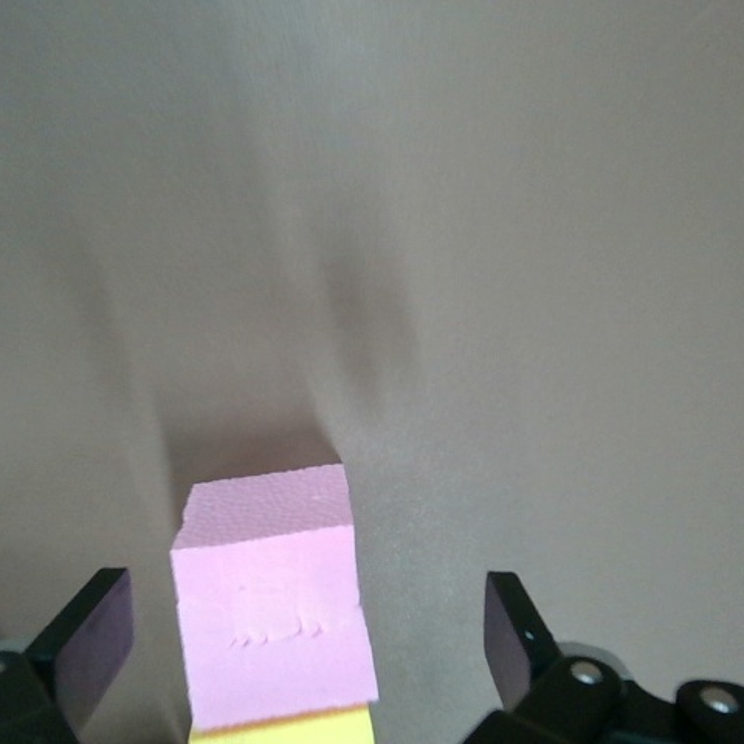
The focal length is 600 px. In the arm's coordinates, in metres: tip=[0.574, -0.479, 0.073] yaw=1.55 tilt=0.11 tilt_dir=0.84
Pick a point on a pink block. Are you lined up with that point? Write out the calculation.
Pink block: at (276, 647)
Spot straight below the gripper: (307, 595)
Gap right in the picture ≈ -0.009 m
Gap up in the picture ≈ -0.015 m
Picture right, in the arm's axes = (cos(yaw), sin(yaw)) = (cos(1.55), sin(1.55)) = (0.021, 1.000)
Picture up, in the arm's axes = (-sin(yaw), cos(yaw)) = (-1.000, 0.021)
Move = gap right × picture right + gap up × picture up = -0.009 × (0.021, 1.000) + (-0.015) × (-1.000, 0.021) = (0.015, -0.009) m
Goal = tip + move = (0.574, -0.479) + (0.015, -0.009) = (0.589, -0.488) m
Length of the move = √(0.015² + (-0.009)²) = 0.017 m
Lined up (within 0.02 m)? 0.017 < 0.02, so yes
